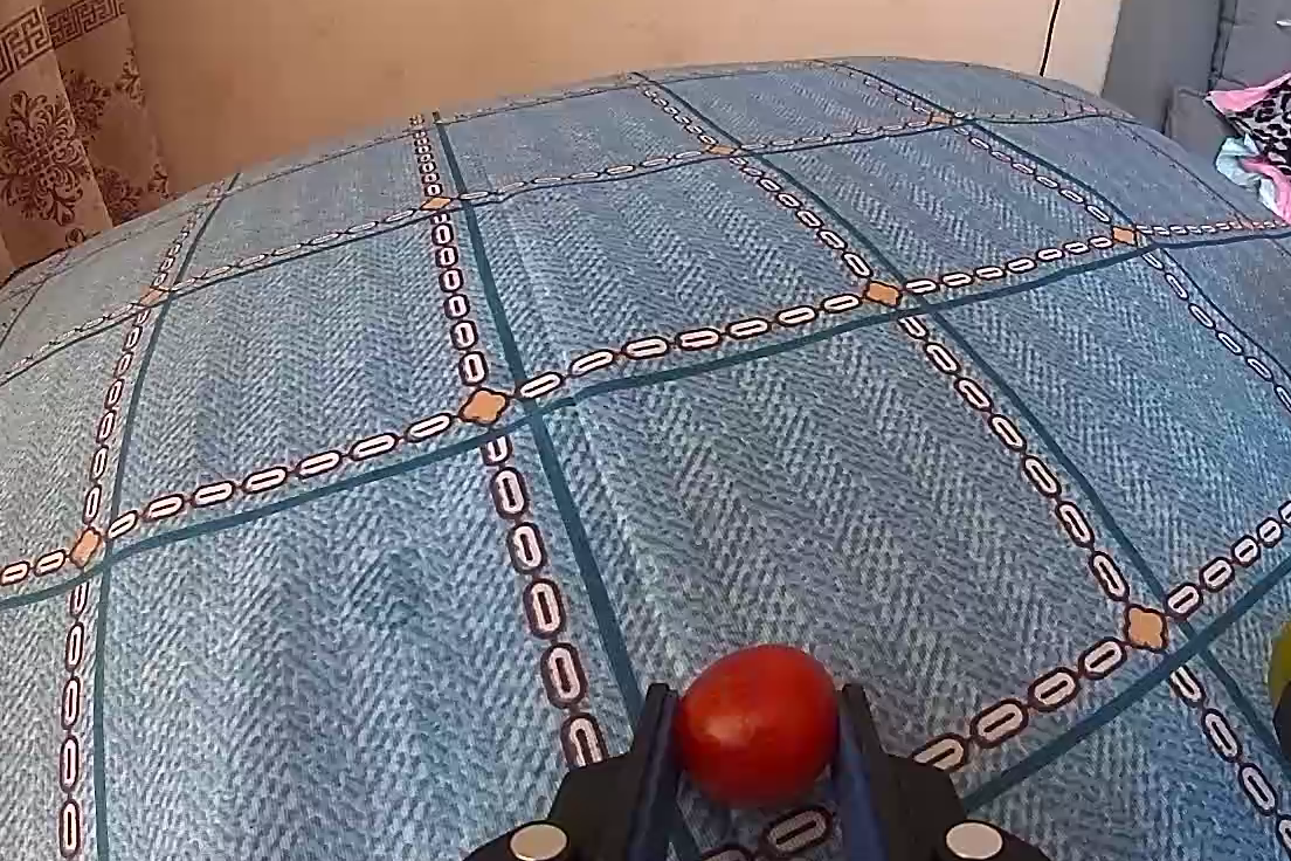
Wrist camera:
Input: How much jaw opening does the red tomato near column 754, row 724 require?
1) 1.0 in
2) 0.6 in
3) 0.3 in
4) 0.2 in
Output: 1
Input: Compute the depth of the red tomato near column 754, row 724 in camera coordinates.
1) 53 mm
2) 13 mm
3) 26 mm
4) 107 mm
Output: 4
